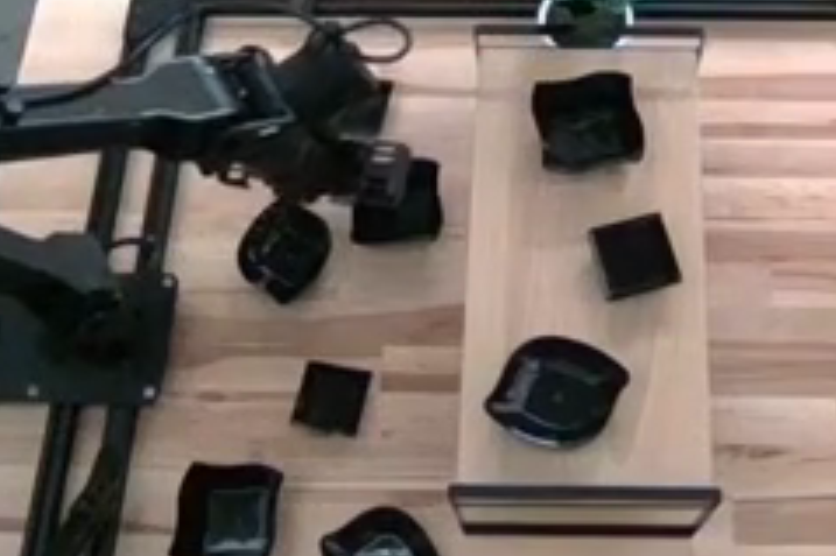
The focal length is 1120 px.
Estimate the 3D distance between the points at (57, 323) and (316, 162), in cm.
24.3
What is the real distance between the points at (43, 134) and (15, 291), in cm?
19.0
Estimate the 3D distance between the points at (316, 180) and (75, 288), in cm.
21.1
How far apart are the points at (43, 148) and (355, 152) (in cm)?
29.6
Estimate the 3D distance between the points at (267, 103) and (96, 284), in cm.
20.9
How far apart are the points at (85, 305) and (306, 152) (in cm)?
21.5
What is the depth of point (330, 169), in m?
0.981
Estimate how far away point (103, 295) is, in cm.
91.2
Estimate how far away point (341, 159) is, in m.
1.004
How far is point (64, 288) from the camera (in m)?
0.886
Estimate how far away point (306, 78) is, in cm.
87.6
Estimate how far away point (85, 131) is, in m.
0.756
